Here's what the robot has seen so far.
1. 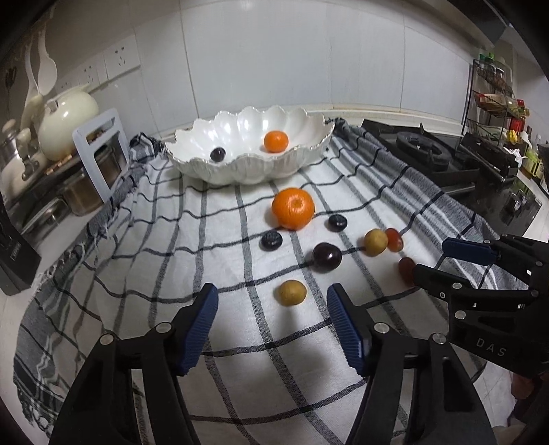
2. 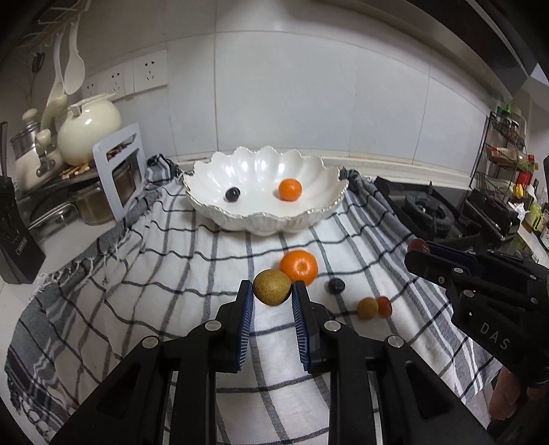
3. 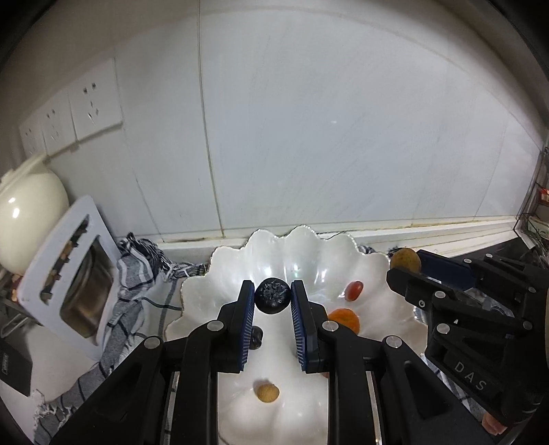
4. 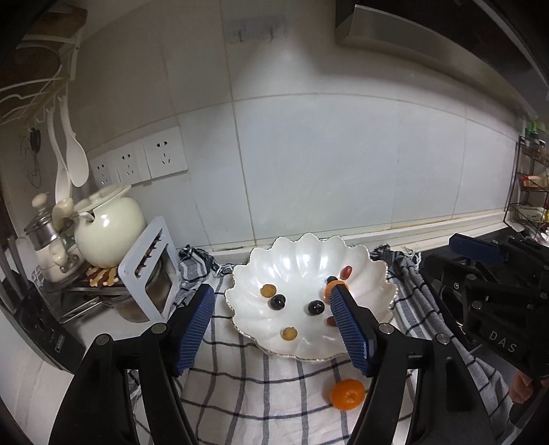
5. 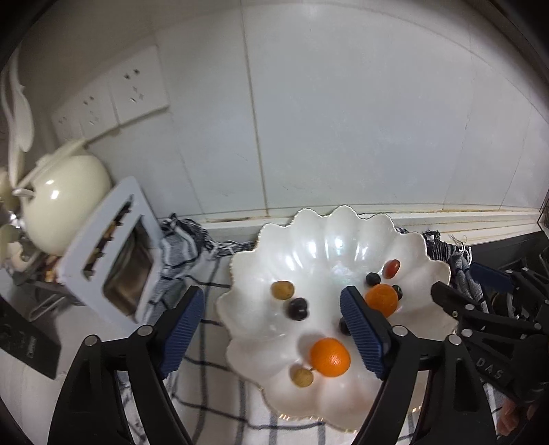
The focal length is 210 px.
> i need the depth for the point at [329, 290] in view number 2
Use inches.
9.7 inches
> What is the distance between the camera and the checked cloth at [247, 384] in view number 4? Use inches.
9.7 inches
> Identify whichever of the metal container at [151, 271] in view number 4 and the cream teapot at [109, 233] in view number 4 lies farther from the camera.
The metal container
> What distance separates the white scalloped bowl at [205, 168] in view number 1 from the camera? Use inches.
9.4 inches
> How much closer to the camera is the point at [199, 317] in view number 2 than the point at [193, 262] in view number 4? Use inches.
8.7 inches
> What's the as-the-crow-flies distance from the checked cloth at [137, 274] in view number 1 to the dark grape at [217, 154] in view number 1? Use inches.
9.4 inches
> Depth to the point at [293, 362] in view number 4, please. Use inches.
10.8 inches
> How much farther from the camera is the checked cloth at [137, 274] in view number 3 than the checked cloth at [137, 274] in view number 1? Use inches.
2.3 inches
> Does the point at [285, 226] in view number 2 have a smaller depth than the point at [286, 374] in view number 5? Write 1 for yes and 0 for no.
0
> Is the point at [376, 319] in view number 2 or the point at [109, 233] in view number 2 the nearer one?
The point at [376, 319] in view number 2
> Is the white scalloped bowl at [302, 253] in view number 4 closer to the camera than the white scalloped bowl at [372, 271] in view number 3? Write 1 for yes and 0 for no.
0
